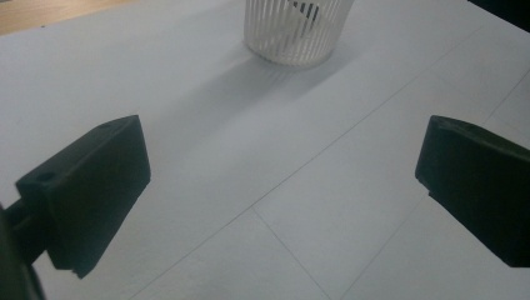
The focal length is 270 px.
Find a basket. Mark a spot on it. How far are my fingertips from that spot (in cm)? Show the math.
Where the fingertips would meet: pixel (277, 138), depth ≈ 10.8 cm
Basket: pixel (299, 31), depth ≈ 26.9 cm
Ahead = object depth − fingertip depth = 26.9 − 10.8 = 16.1 cm
Right of the fingertips ≈ 2.9 cm
Down from the fingertips ≈ -11.3 cm
Distance = √(ahead² + right² + down²) = √(16.1² + 2.9² + (-11.3)²) = 19.9 cm
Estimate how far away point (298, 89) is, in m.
0.30
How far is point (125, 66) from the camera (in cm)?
27.8
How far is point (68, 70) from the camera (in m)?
0.26
